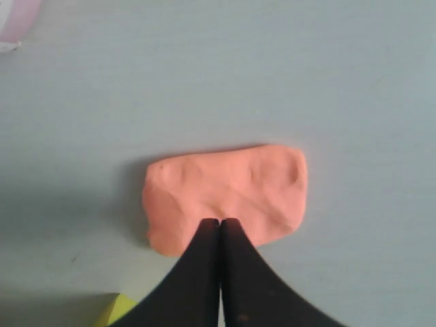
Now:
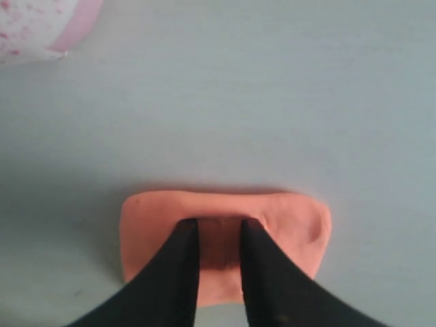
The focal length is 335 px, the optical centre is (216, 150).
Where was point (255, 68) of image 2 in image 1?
[191, 27]
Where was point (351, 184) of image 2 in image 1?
[298, 118]
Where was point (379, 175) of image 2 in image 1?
[321, 105]
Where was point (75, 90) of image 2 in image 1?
[35, 77]
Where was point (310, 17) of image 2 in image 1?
out of view
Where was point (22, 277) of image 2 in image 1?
[26, 255]
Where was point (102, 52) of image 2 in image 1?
[51, 37]
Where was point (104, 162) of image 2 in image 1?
[75, 138]
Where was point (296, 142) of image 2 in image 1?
[241, 89]
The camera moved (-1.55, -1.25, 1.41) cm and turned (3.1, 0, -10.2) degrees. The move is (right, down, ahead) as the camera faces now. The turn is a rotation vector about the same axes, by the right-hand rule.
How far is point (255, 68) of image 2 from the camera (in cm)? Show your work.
Same point in image 1: (191, 27)
Lens distortion: small
Without the rotation = (191, 27) rotated by (-3.1, 0, 10.2) degrees = (212, 45)
Shift in x = 212 − 255 = -43 px
Pixels from centre = 212 − 216 = -4 px
Depth = (focal length × move right − pixels from centre × move ahead) / shift = (335 × (-1.55) − (-4) × 1.41) / (-43) = (-519.25 − (-5.64)) / (-43) = -513.61 / (-43) = 11.9 cm
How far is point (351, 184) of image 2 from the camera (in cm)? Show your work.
Same point in image 1: (298, 118)
Lens distortion: small
Without the rotation = (298, 118) rotated by (-3.1, 0, 10.2) degrees = (301, 151)
Shift in x = 301 − 351 = -50 px
Pixels from centre = 301 − 216 = 85 px
Depth = (focal length × move right − pixels from centre × move ahead) / shift = (335 × (-1.55) − 85 × 1.41) / (-50) = (-519.25 − 119.85) / (-50) = -639.1 / (-50) = 12.8 cm
